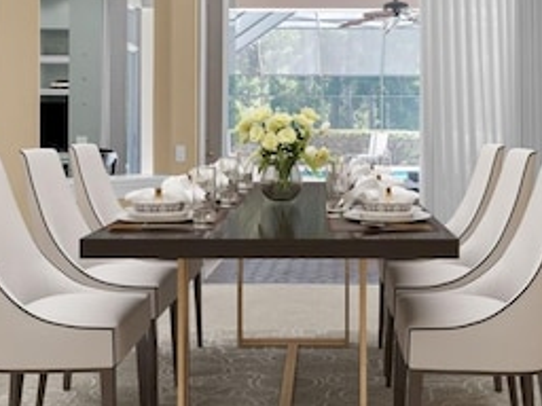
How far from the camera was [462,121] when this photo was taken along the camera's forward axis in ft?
17.1

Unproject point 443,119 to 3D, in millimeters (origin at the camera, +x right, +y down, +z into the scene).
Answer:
(1092, -531, 5204)

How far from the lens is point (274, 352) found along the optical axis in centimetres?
383

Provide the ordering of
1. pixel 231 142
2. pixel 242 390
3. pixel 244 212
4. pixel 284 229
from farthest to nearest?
pixel 231 142, pixel 242 390, pixel 244 212, pixel 284 229

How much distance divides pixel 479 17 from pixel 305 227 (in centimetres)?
324

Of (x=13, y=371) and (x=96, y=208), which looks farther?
(x=96, y=208)

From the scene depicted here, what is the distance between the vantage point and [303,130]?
3.07 metres

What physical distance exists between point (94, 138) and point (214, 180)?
562 centimetres

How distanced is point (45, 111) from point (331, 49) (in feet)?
12.0

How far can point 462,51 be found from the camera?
5147 mm

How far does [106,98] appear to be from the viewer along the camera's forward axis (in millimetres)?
8350

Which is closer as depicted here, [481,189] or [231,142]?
[481,189]

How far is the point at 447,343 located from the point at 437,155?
3080 millimetres

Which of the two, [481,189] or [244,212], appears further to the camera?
[481,189]

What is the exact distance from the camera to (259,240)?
2.14 m

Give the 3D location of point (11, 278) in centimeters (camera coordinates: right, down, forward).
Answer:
(-80, 23, 267)

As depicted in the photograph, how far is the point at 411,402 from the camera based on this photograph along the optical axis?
7.43 feet

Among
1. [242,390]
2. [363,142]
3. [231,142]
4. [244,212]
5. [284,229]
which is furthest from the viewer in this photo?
[363,142]

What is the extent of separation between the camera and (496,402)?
307 cm

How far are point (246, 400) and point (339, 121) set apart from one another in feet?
25.8

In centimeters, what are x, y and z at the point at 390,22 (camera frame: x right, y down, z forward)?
(142, -215, 972)

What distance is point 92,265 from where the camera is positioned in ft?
12.1

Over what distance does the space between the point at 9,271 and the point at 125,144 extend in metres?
6.07
